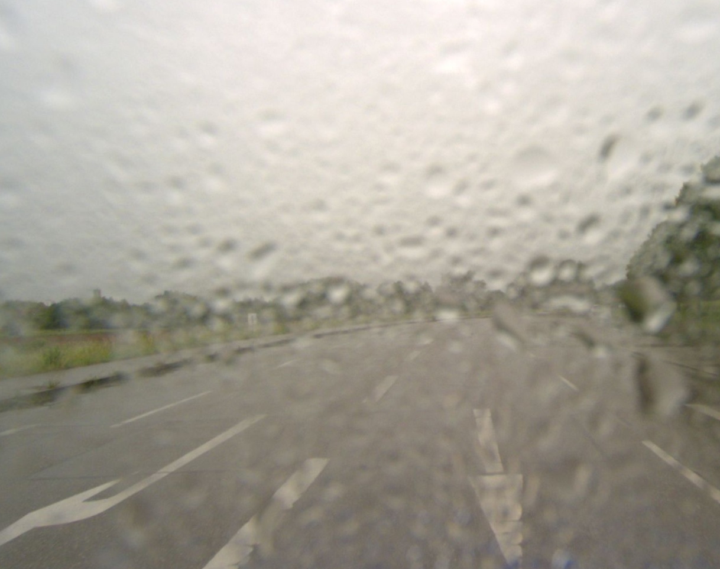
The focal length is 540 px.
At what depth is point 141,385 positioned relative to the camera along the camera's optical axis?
1350cm

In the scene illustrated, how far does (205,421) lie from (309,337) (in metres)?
19.1

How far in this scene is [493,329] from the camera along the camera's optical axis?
29642mm

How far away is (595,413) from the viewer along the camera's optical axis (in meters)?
7.21

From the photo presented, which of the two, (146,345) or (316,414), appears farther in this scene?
(146,345)

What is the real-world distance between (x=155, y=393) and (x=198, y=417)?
11.2ft

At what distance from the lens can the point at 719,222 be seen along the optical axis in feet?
104

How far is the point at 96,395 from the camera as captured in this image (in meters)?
12.6

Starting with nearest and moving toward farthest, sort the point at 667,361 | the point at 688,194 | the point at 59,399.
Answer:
1. the point at 59,399
2. the point at 667,361
3. the point at 688,194

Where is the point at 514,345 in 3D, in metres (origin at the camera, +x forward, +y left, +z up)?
(19.04, -5.84, -2.25)

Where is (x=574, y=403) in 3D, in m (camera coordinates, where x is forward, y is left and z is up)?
(8.00, -3.46, -1.90)

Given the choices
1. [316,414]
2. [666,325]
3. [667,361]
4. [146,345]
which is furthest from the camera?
[666,325]

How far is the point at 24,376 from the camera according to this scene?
46.5 ft

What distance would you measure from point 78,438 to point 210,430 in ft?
5.75

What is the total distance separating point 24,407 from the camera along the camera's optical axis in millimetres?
11110

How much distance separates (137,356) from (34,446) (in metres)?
10.8

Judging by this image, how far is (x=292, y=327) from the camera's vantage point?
3212cm

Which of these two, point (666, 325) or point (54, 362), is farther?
point (666, 325)

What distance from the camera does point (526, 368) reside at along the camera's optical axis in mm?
12502

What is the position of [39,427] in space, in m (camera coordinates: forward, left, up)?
(9.14, 4.68, -2.21)

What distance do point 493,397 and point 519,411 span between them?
1189 millimetres

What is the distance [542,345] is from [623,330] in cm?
1258
